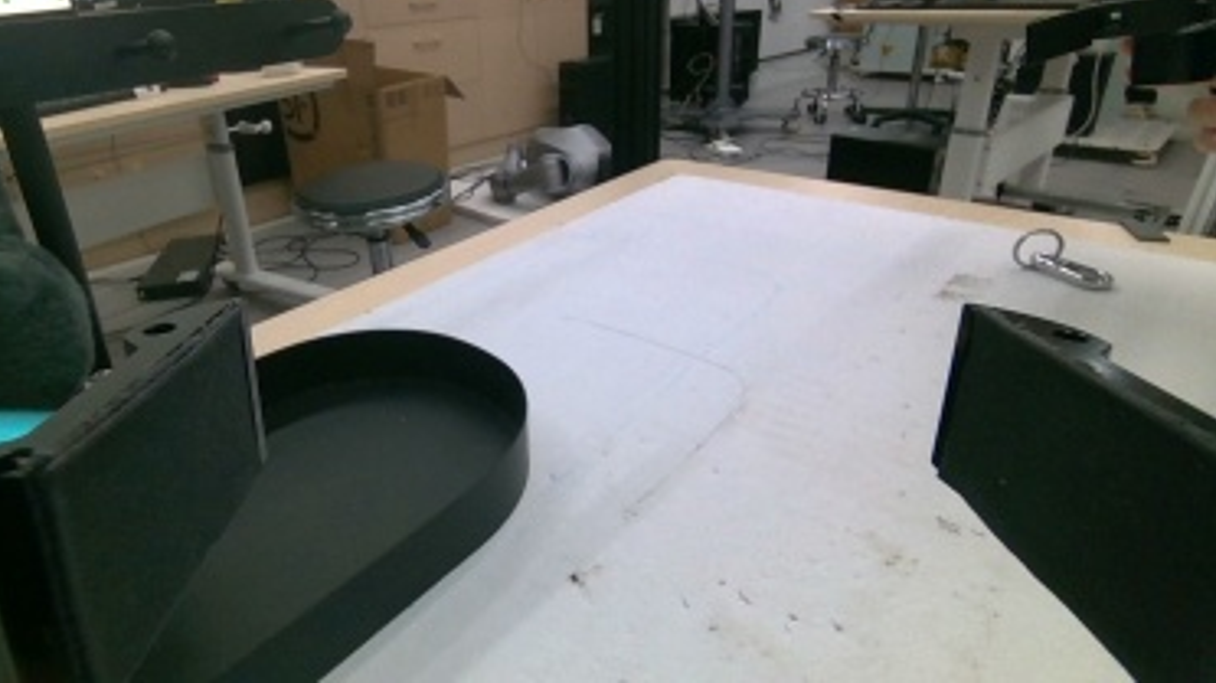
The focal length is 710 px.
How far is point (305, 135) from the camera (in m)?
2.474
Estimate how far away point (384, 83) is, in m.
2.288
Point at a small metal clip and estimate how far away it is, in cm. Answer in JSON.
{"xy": [1073, 272], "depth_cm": 46.4}
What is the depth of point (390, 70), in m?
2.392
